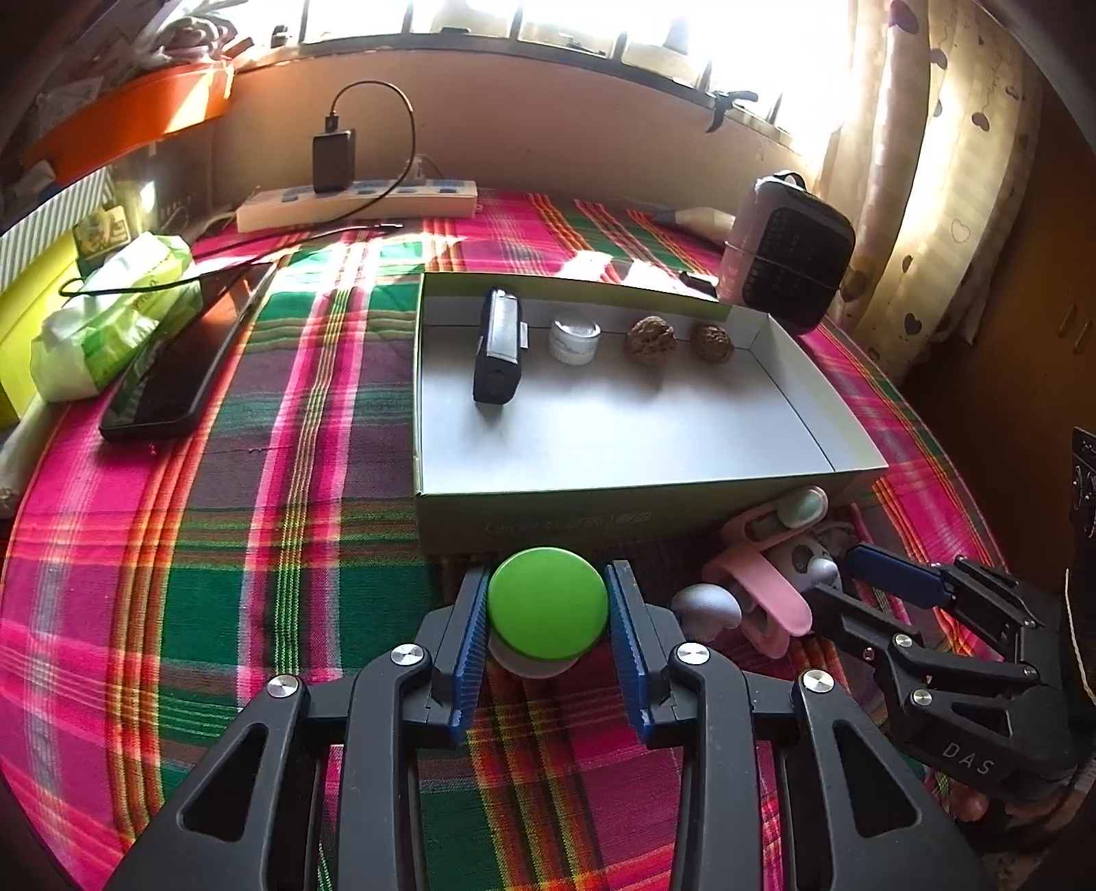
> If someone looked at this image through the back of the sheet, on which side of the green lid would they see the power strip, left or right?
right
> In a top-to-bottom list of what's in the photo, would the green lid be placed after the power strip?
yes
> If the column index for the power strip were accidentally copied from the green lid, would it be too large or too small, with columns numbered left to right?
too large
